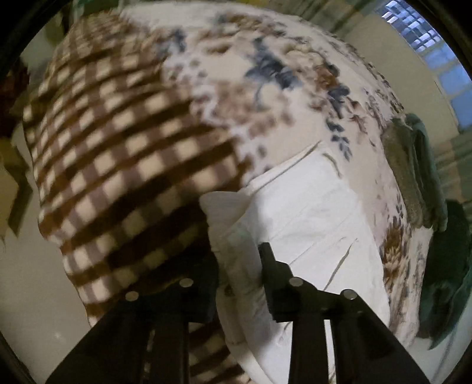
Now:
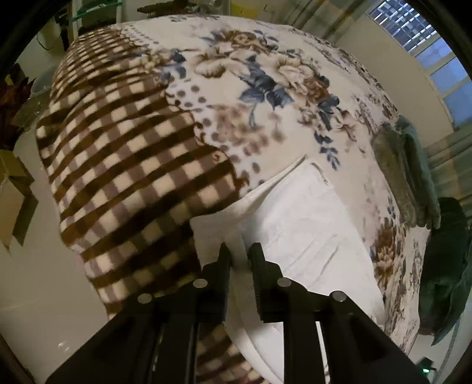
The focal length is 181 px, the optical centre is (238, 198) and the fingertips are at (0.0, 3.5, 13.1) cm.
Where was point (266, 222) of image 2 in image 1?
[273, 215]
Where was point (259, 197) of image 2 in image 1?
[266, 184]
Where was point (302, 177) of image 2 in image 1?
[313, 166]
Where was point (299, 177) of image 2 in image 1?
[310, 166]
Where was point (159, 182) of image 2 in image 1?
[145, 164]
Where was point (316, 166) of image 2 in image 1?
[329, 156]
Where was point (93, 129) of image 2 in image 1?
[79, 108]
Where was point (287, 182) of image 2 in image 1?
[297, 170]
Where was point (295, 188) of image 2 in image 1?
[305, 178]
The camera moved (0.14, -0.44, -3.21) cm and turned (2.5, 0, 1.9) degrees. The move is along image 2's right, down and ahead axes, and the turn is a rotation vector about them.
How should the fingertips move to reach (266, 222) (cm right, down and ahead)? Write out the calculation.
In image 1: (273, 215)
Lens distortion: small
Corrected for the turn = (273, 215) rotated by (-2.5, 0, -1.9) degrees = (274, 222)
Shift in x = 274 - 266 = 8 px, too small to triangulate
Estimated depth ~ 16.7 cm
Right of the camera = (x - centre x) * depth / focal length = (266 - 238) * 16.7 / 181 = 2.6 cm
Down from the camera = (y - centre y) * depth / focal length = (222 - 198) * 16.7 / 181 = 2.2 cm
From the fingertips = (right, down, depth) - fingertips = (2.6, 2.2, 16.7) - (0.0, 3.5, 13.1) = (2.6, -1.3, 3.6) cm
Between the fingers? no
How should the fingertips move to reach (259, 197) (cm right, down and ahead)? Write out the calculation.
In image 1: (266, 184)
Lens distortion: small
Corrected for the turn = (266, 184) rotated by (-2.5, 0, -1.9) degrees = (266, 191)
Shift in x = 266 - 259 = 7 px, too small to triangulate
Estimated depth ~ 19.0 cm
Right of the camera = (x - centre x) * depth / focal length = (259 - 238) * 19.0 / 181 = 2.2 cm
Down from the camera = (y - centre y) * depth / focal length = (197 - 198) * 19.0 / 181 = -0.1 cm
From the fingertips = (right, down, depth) - fingertips = (2.2, -0.1, 19.0) - (0.0, 3.5, 13.1) = (2.2, -3.6, 5.9) cm
Between the fingers? no
